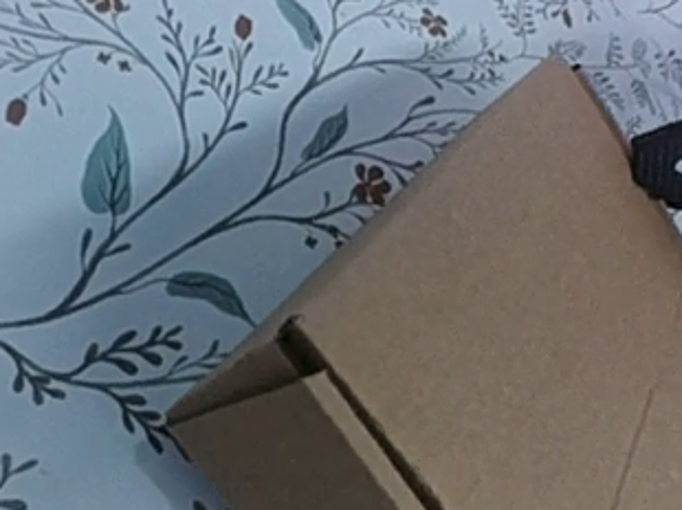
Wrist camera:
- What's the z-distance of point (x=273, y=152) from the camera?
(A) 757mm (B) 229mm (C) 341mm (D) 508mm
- B
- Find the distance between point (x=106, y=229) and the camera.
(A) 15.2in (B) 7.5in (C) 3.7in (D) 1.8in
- B
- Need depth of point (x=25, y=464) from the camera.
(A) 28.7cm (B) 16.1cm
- B
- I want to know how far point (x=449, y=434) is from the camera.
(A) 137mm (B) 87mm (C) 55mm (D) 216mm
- A
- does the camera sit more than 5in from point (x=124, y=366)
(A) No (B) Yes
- B
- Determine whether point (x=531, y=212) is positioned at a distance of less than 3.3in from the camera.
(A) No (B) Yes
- A
